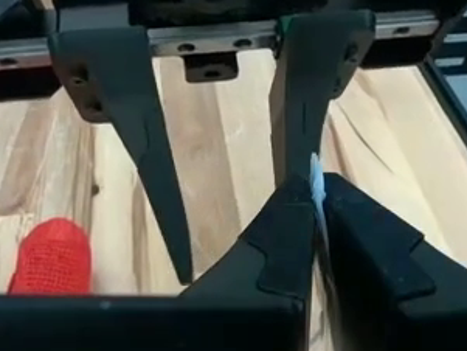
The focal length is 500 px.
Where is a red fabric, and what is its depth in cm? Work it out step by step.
Pixel: (53, 271)
Endpoints: (17, 257), (90, 257)
Size in pixels = 90 - 17 = 73 px
Real size ≈ 3.7 cm
Depth = focal length · real size / size in pixels = 500 · 3.7 / 73 = 25.3 cm
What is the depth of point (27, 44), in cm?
16.5
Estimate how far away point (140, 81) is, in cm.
16.0
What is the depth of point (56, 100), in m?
0.402
